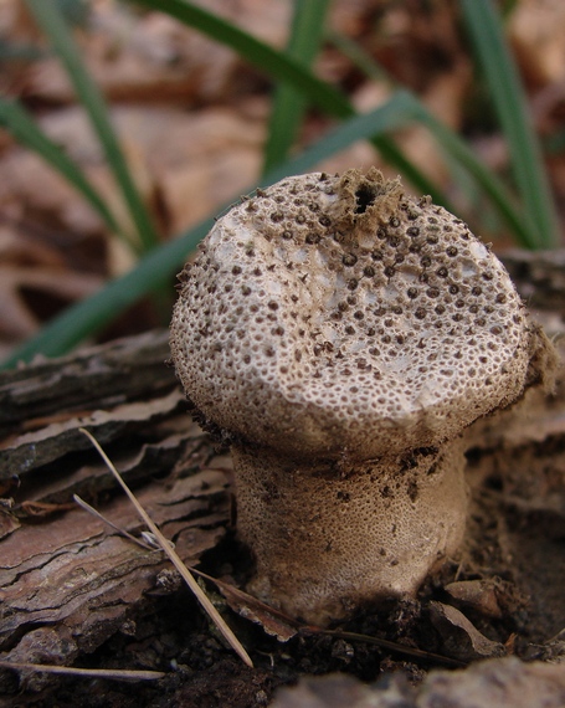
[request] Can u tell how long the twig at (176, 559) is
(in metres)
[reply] In real life, the twig at (176, 559) is about 0.033 m long.
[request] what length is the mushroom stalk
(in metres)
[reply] The physical length of the mushroom stalk comes to roughly 0.027 m.
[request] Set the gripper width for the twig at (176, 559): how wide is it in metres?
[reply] Width-wise, the twig at (176, 559) comes in at 0.001 m.
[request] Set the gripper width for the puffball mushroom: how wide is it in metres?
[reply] The breadth of the puffball mushroom is about 0.040 m.
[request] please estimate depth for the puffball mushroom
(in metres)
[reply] By my estimate, the puffball mushroom is 0.112 m from the camera.
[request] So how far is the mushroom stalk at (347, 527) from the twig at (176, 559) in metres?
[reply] The actual distance between the mushroom stalk at (347, 527) and the twig at (176, 559) is close to 0.020 m.
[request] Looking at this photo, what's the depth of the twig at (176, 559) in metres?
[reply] The twig at (176, 559) lies at roughly 0.126 m from the camera.
